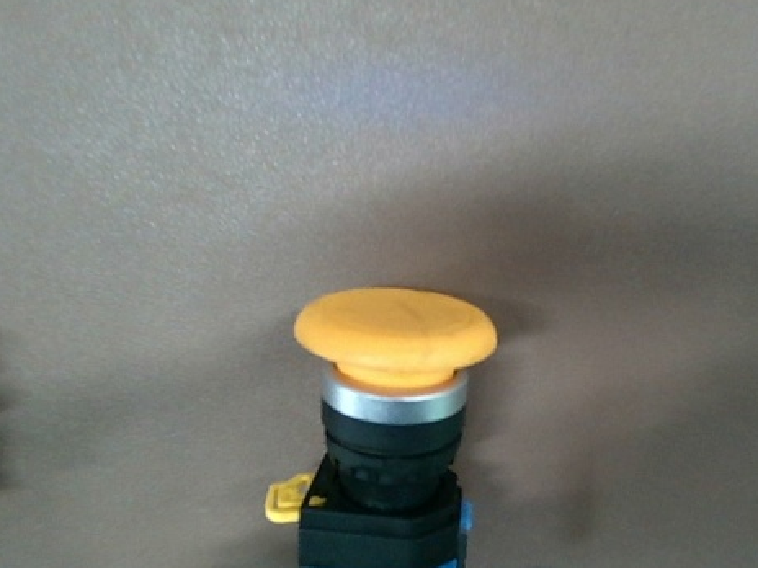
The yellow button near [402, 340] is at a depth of 0.11 meters.
